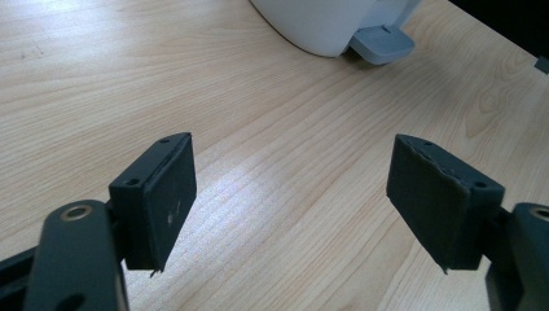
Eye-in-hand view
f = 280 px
Measured in 3D, the distance from pixel <156, 213> to pixel <456, 117> is 30.7 centimeters.
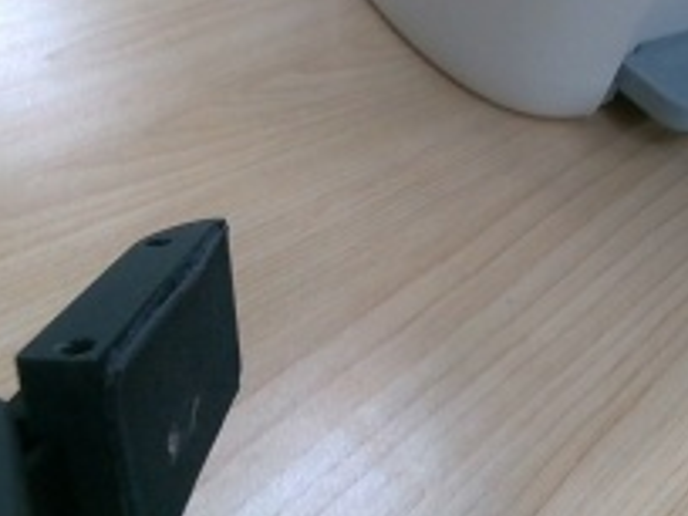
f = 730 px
Measured in 3D, the distance from pixel <581, 318> to pixel <602, 480> is 5.4 centimeters.
